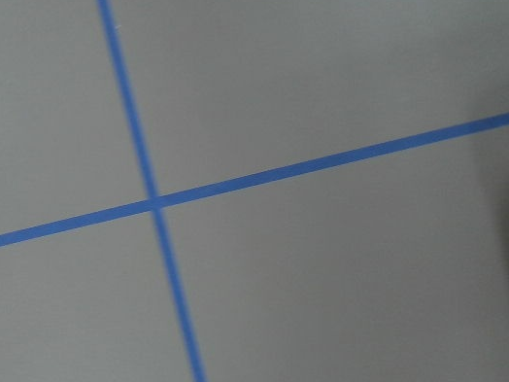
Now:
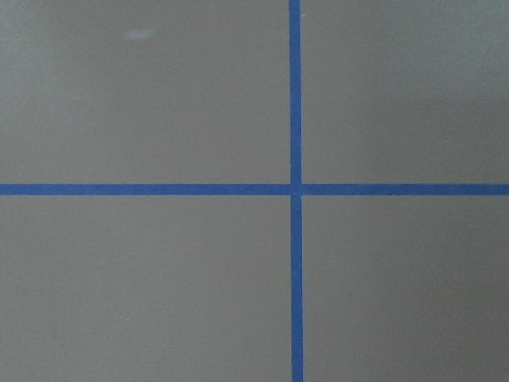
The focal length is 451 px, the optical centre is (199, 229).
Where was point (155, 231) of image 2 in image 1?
[27, 278]
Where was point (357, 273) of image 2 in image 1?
[235, 272]
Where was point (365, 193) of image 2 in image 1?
[224, 191]
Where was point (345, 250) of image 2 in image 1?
[217, 252]
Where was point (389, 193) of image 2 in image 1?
[247, 186]
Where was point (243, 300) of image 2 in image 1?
[129, 326]
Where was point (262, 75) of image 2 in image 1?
[95, 97]
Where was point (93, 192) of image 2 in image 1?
out of view
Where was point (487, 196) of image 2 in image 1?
[344, 165]
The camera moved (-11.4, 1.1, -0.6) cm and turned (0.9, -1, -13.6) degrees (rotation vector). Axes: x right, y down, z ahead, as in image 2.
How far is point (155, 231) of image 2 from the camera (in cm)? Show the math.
Same point in image 1: (27, 278)
Lens distortion: small
Without the rotation = (27, 278) rotated by (-0.9, 1, 13.6) degrees = (28, 244)
Disparity in x = 28 - 155 = -127 px
Pixels from centre = 28 - 199 = -171 px
Depth = (focal length · move right - pixels from centre · move ahead) / disparity = (451 · (-11.4) - (-171) · (-0.6)) / (-127) = (-5141.4 - 102.6) / (-127) = -5244 / (-127) = 41.3 cm
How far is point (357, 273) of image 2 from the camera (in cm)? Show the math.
Same point in image 1: (235, 272)
Lens distortion: small
Without the rotation = (235, 272) rotated by (-0.9, 1, 13.6) degrees = (231, 287)
Disparity in x = 231 - 357 = -126 px
Pixels from centre = 231 - 199 = 32 px
Depth = (focal length · move right - pixels from centre · move ahead) / disparity = (451 · (-11.4) - 32 · (-0.6)) / (-126) = (-5141.4 - (-19.2)) / (-126) = -5122.2 / (-126) = 40.7 cm
